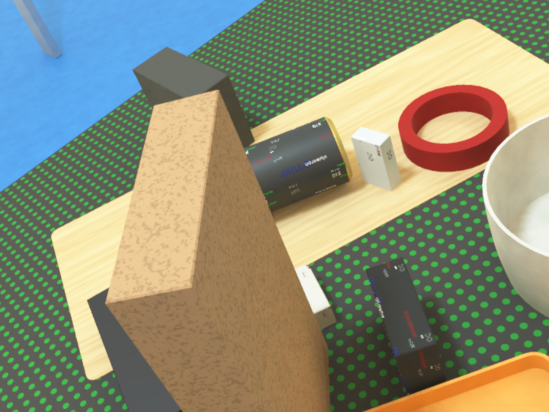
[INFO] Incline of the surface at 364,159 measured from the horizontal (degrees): 90 deg
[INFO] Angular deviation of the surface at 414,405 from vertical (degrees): 1 deg
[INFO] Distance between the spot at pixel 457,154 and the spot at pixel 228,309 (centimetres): 37.4 cm
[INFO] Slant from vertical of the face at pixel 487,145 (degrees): 1 deg
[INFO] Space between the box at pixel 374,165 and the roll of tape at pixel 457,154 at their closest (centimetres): 2.4 cm
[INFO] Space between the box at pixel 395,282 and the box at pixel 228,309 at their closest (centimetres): 4.7 cm
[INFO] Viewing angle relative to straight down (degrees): 50 deg
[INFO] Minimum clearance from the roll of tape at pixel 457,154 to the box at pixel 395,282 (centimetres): 15.2 cm
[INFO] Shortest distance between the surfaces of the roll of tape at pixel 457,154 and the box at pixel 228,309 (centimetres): 20.8 cm
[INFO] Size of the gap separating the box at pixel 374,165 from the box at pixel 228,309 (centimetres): 17.5 cm
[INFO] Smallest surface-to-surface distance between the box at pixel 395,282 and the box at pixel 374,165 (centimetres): 13.3 cm
